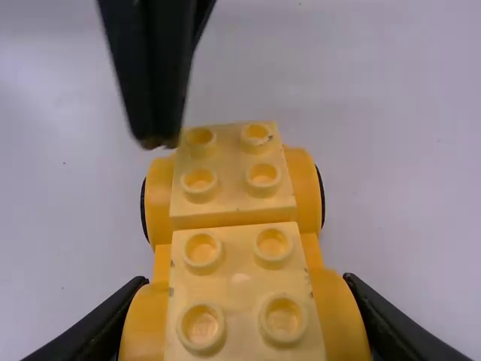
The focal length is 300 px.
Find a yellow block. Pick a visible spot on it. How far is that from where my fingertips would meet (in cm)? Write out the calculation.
Where the fingertips would meet: at (243, 292), depth ≈ 9.5 cm
Yellow block: at (233, 180), depth ≈ 7.8 cm
Ahead = object depth − fingertip depth = 7.8 − 9.5 = -1.7 cm
Right of the fingertips ≈ -0.3 cm
Down from the fingertips ≈ -3.6 cm
Distance = √(ahead² + right² + down²) = √((-1.7)² + (-0.3)² + (-3.6)²) = 4.0 cm
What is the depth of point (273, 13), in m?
0.238
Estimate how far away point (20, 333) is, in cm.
9.9
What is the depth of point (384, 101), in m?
0.165
